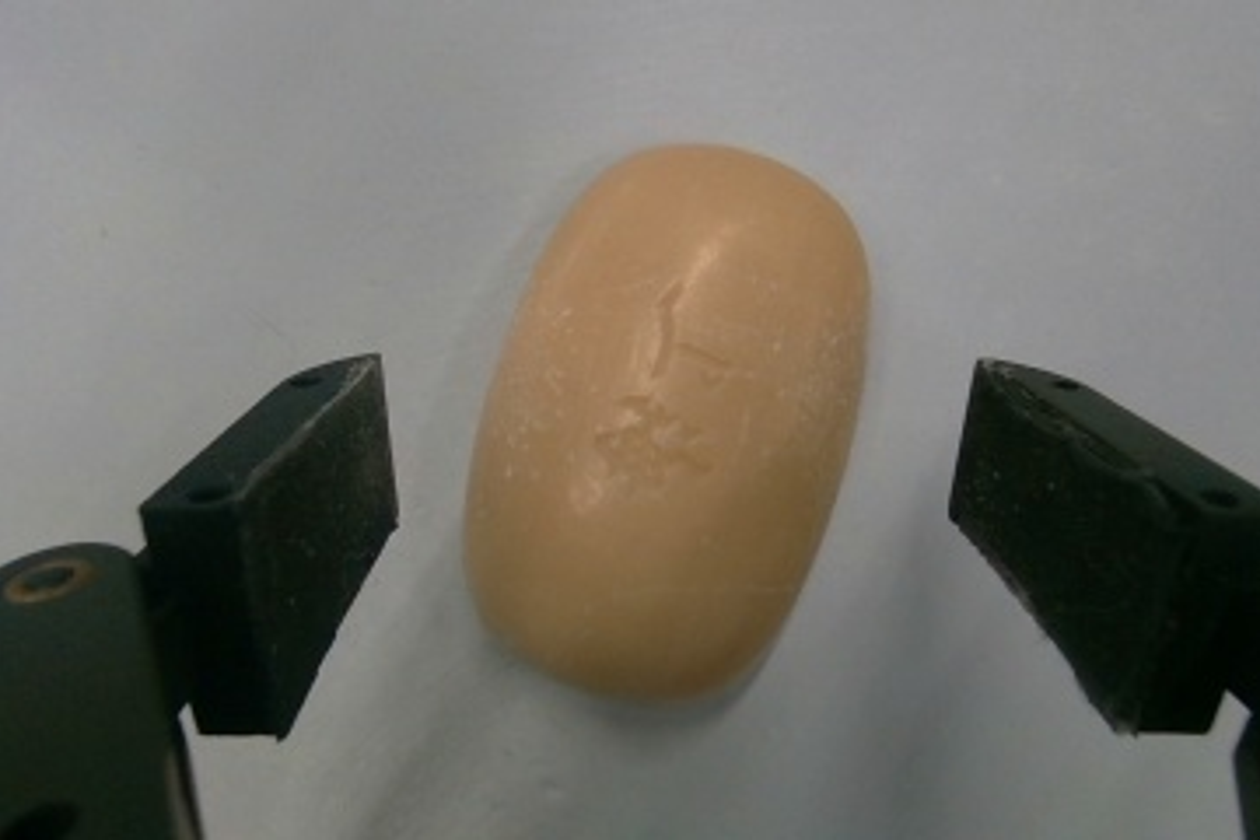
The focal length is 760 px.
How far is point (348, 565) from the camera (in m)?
0.092
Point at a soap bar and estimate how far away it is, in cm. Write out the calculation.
Position in the image: (666, 432)
Endpoints: (581, 687), (758, 156)
Apparent size = √((758 − 581)² + (687 − 156)²) = 560 px
Physical size ≈ 9.1 cm
Distance from the camera = focal length × physical size ÷ apparent size = 760 × 9.1 ÷ 560 = 12.3 cm
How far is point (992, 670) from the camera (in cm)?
13.4
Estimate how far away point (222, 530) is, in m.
0.069
